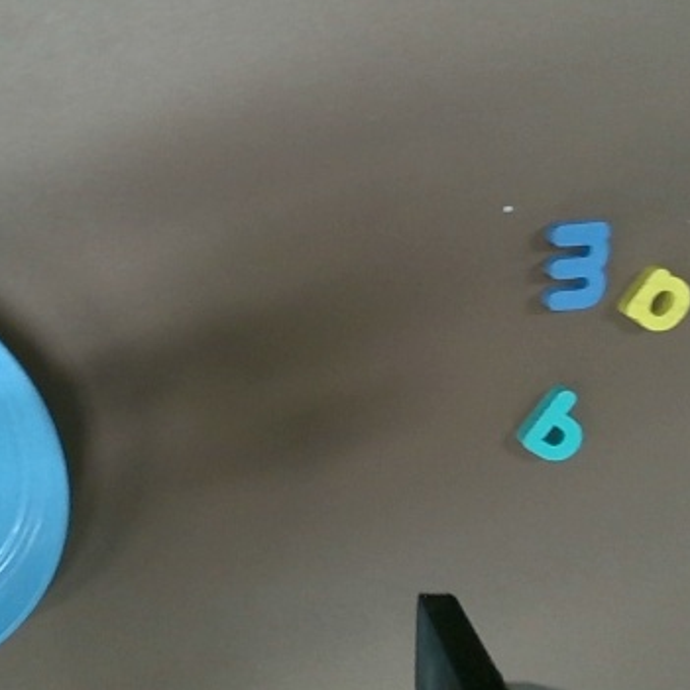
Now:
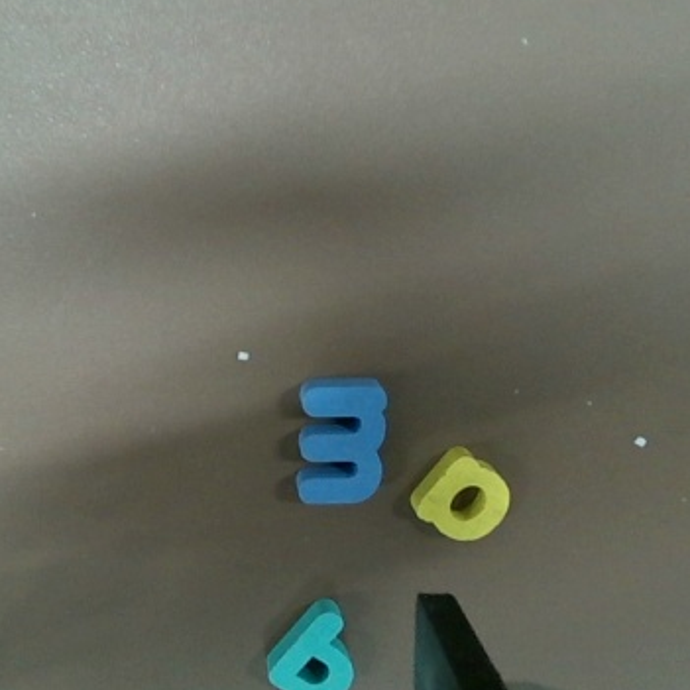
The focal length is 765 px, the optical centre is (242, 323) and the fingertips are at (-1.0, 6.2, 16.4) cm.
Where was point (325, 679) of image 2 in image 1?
[562, 441]
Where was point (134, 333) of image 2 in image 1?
[432, 197]
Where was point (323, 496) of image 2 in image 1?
[564, 304]
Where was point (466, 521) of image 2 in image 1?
[661, 317]
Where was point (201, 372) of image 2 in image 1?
[476, 221]
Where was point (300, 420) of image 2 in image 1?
[548, 251]
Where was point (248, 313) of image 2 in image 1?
[511, 178]
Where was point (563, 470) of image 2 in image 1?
out of view
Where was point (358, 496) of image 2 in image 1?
[589, 302]
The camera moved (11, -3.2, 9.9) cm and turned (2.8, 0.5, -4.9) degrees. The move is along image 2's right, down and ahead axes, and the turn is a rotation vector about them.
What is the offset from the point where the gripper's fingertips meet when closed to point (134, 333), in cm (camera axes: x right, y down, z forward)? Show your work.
Match in image 1: (432, 197)
Lens distortion: small
Without the rotation = (432, 197) rotated by (-2.8, -0.5, 4.9) degrees = (432, 252)
Parallax in x = 432 - 134 = 298 px
Pixels from centre = 432 - 242 = 190 px
Depth = (focal length * move right - pixels from centre * move ahead) / parallax = (765 * 11 - 190 * 9.9) / 298 = (8415 - 1881) / 298 = 6534 / 298 = 21.9 cm
Right of the camera = (x - centre x) * depth / focal length = (134 - 242) * 21.9 / 765 = -3.1 cm
Down from the camera = (y - centre y) * depth / focal length = (333 - 323) * 21.9 / 765 = 0.3 cm
Offset = (right, down, depth) - fingertips = (-3.1, 0.3, 21.9) - (-1.0, 6.2, 16.4) = (-2.1, -5.9, 5.5) cm
Is that point where the fingertips would close? no
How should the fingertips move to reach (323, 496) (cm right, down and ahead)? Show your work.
Match in image 1: (564, 304)
Lens distortion: small
Without the rotation = (564, 304) rotated by (-2.8, -0.5, 4.9) degrees = (555, 369)
Parallax in x = 555 - 323 = 232 px
Pixels from centre = 555 - 242 = 313 px
Depth = (focal length * move right - pixels from centre * move ahead) / parallax = (765 * 11 - 313 * 9.9) / 232 = (8415 - 3098.7) / 232 = 5316.3 / 232 = 22.9 cm
Right of the camera = (x - centre x) * depth / focal length = (323 - 242) * 22.9 / 765 = 2.4 cm
Down from the camera = (y - centre y) * depth / focal length = (496 - 323) * 22.9 / 765 = 5.2 cm
Offset = (right, down, depth) - fingertips = (2.4, 5.2, 22.9) - (-1.0, 6.2, 16.4) = (3.4, -1.0, 6.5) cm
Is that point where the fingertips would close? no
